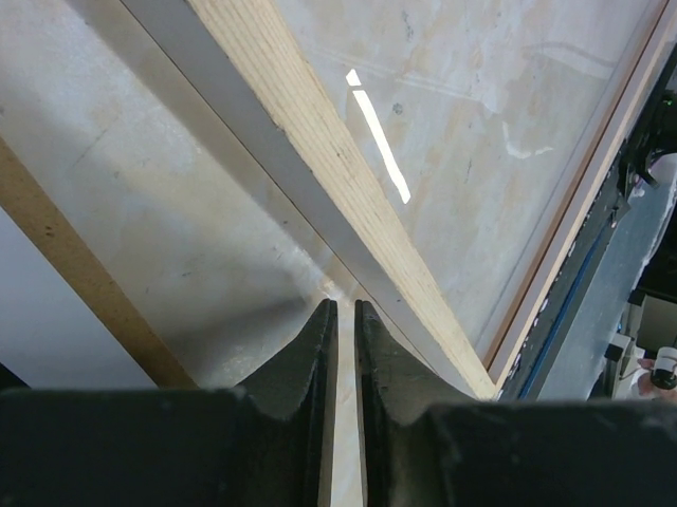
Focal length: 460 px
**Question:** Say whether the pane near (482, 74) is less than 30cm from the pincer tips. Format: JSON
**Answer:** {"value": true}

